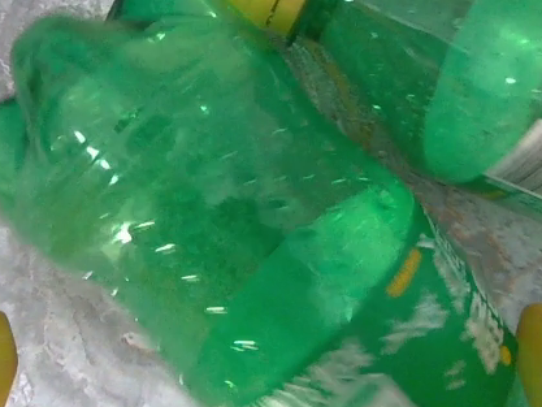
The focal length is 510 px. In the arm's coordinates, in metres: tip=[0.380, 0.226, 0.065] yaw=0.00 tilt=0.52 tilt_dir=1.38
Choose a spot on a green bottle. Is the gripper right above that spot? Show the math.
Green bottle: at (159, 152)
Going straight down, the gripper lands at: (266, 333)
Offset right in the picture ≈ -0.018 m
Offset up in the picture ≈ 0.032 m
Picture right, in the arm's axes = (cos(yaw), sin(yaw)) = (cos(0.00), sin(0.00)) = (1.000, 0.000)
Picture up, in the arm's axes = (-sin(yaw), cos(yaw)) = (0.000, 1.000)
Move = offset right * picture right + offset up * picture up = -0.018 * (1.000, 0.000) + 0.032 * (0.000, 1.000) = (-0.018, 0.032) m
New position = tip + move = (0.380, 0.226) + (-0.018, 0.032) = (0.362, 0.258) m
Length of the move = sqrt((-0.018)^2 + 0.032^2) = 0.037 m
Lined up (within 0.02 m)? 0.037 >= 0.02, so no
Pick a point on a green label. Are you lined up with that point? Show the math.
Green label: at (416, 377)
Going straight down, the gripper lands at: (266, 333)
Offset right in the picture ≈ 0.022 m
Offset up in the picture ≈ -0.004 m
Picture right, in the arm's axes = (cos(yaw), sin(yaw)) = (cos(0.00), sin(0.00)) = (1.000, 0.000)
Picture up, in the arm's axes = (-sin(yaw), cos(yaw)) = (0.000, 1.000)
Move = offset right * picture right + offset up * picture up = 0.022 * (1.000, 0.000) + (-0.004) * (0.000, 1.000) = (0.022, -0.004) m
New position = tip + move = (0.380, 0.226) + (0.022, -0.004) = (0.402, 0.222) m
Length of the move = sqrt(0.022^2 + (-0.004)^2) = 0.022 m
Lined up (within 0.02 m)? 0.022 >= 0.02, so no
